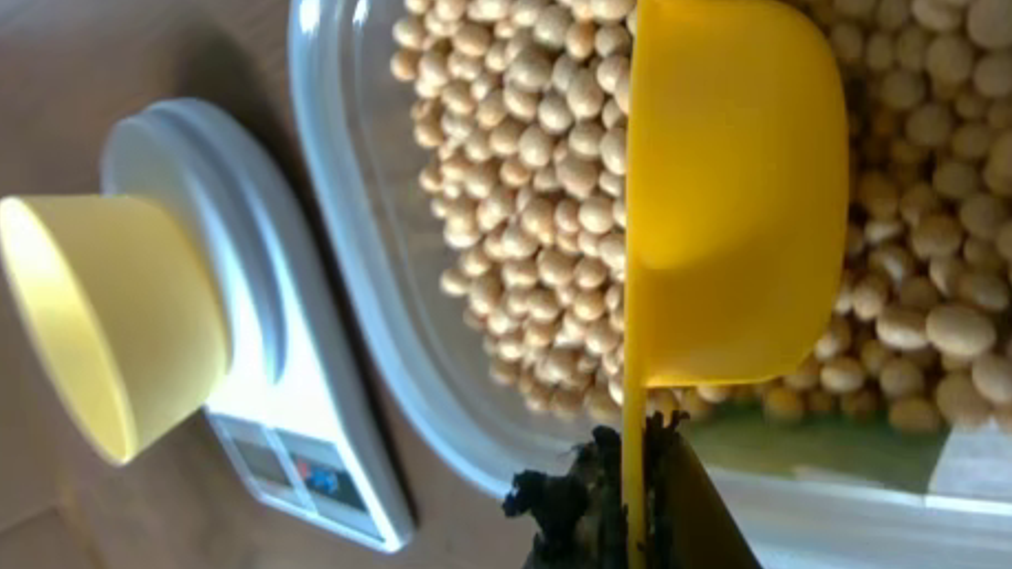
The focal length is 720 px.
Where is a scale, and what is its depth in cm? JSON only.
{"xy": [294, 422], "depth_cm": 32.9}
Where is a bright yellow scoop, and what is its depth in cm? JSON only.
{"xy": [739, 146], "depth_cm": 9.5}
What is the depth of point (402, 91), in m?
0.151
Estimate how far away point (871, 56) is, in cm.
10.0
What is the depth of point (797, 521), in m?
0.103
